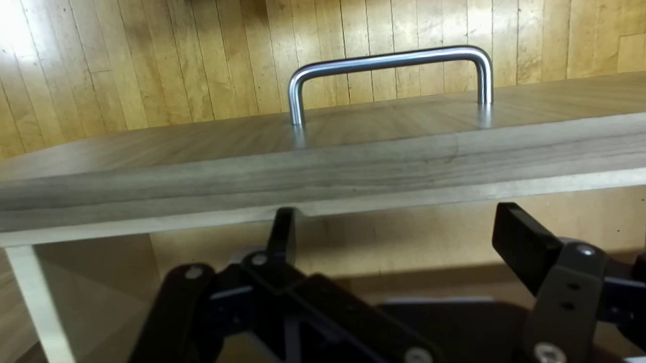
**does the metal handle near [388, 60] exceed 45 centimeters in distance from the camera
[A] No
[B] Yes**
[A]

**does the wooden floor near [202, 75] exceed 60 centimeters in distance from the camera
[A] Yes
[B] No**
[A]

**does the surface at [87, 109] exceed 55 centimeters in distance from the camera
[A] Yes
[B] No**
[A]

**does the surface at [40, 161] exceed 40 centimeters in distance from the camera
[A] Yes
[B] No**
[B]

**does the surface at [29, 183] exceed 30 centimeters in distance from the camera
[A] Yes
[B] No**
[B]

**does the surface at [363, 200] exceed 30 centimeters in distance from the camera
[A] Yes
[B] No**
[B]

